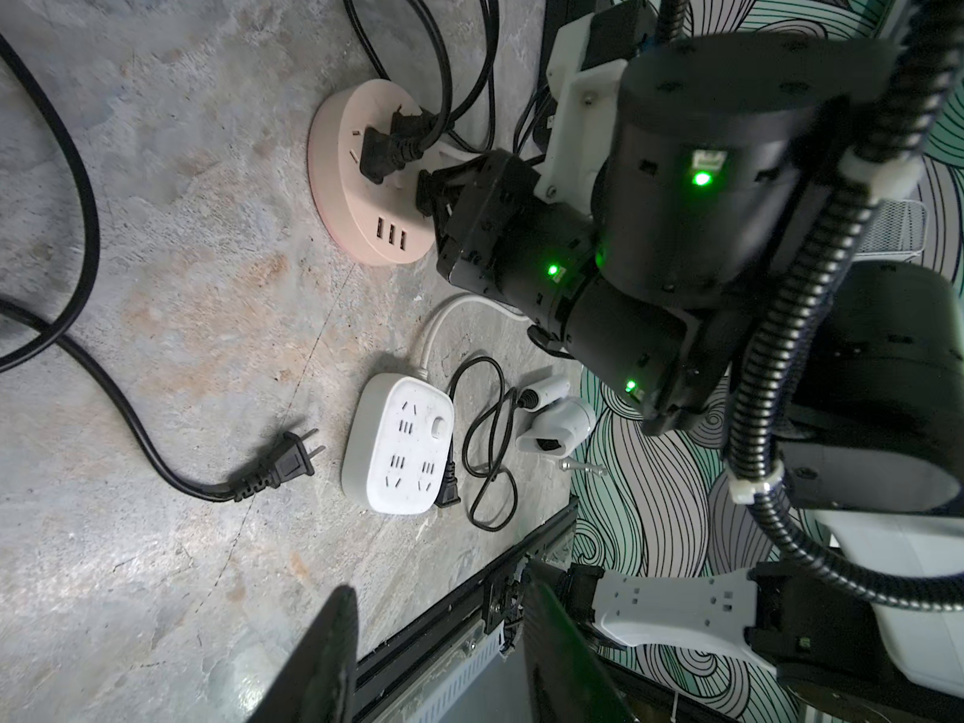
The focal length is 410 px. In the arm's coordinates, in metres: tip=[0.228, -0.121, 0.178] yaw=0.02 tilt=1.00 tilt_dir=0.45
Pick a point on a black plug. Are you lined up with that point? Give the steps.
Black plug: at (289, 460)
Spot straight below the gripper: (154, 460)
Error right in the image ≈ 0.067 m
Error up in the image ≈ -0.017 m
Image right, in the arm's axes = (cos(yaw), sin(yaw)) = (cos(0.02), sin(0.02)) = (1.000, 0.020)
Image up, in the arm's axes = (-sin(yaw), cos(yaw)) = (-0.020, 1.000)
Move = error right × image right + error up × image up = 0.067 × (1.000, 0.020) + (-0.017) × (-0.020, 1.000) = (0.067, -0.016) m
Target = tip + move = (0.228, -0.121) + (0.067, -0.016) = (0.295, -0.137) m
Length of the move = √(0.067² + (-0.016)²) = 0.069 m
Lined up (within 0.02 m)? 0.069 ≥ 0.02, so no
